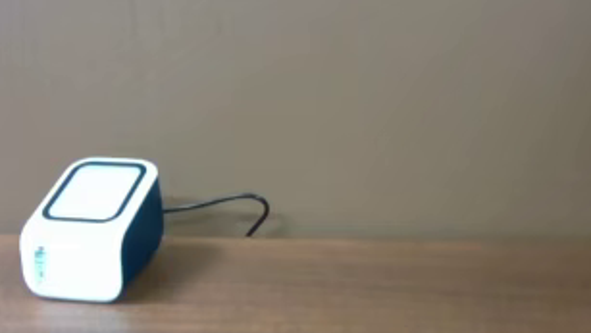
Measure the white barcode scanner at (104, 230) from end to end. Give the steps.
True size ~ 11.3 cm
Endpoints: (24, 230), (162, 230)
Size in pixels = 162 - 24 = 138 px
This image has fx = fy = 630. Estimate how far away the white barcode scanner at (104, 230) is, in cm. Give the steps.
Depth = focal length * true size / size in pixels = 630 * 11.3 / 138 = 51.6 cm
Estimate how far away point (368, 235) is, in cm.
64.9
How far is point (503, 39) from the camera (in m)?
0.559
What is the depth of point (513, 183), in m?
0.618
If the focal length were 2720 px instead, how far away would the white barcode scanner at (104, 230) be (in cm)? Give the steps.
Depth = focal length * true size / size in pixels = 2720 * 11.3 / 138 = 222.7 cm
